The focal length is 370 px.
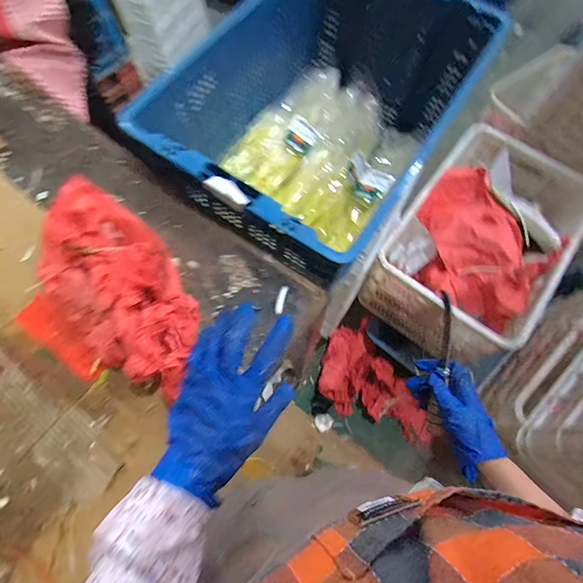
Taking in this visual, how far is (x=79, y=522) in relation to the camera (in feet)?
1.272

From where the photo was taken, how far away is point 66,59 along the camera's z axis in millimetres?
698

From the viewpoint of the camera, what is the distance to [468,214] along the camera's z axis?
101.5 cm

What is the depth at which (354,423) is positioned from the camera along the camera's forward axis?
4.013ft

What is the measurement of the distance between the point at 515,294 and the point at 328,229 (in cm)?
57.0

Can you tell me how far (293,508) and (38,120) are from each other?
747 millimetres

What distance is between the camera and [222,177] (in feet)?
1.622

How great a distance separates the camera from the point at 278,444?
120.0 centimetres

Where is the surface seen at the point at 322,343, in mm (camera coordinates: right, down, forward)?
(110, 181, 1287)

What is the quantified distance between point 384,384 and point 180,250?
0.922m

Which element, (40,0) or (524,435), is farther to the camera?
(524,435)

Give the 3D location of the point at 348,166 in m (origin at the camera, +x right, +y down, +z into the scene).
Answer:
(0.120, -0.264, 0.772)

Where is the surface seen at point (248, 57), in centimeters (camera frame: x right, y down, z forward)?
(-8.4, -45.8, 71.8)

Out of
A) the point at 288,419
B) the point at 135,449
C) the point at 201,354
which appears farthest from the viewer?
the point at 288,419

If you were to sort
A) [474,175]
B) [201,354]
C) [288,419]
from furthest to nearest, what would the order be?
1. [288,419]
2. [474,175]
3. [201,354]

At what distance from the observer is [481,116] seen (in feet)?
3.981

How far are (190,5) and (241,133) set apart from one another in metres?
0.911

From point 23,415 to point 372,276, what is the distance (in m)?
0.884

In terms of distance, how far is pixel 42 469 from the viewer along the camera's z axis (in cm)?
41.1

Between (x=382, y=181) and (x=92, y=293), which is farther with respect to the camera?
(x=382, y=181)

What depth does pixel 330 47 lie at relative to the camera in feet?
2.686

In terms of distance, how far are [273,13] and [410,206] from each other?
607 mm
